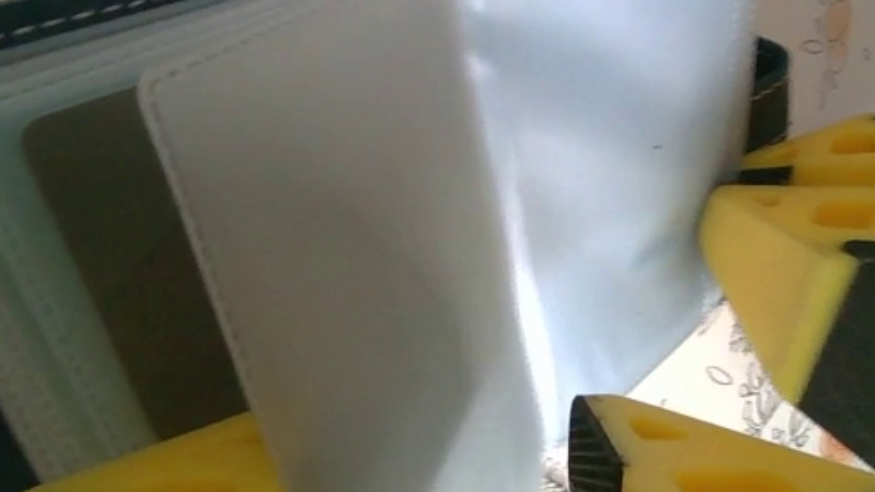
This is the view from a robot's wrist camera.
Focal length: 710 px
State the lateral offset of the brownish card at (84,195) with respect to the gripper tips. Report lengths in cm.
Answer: From here, 4.2 cm left.
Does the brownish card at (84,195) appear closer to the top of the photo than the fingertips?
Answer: Yes.
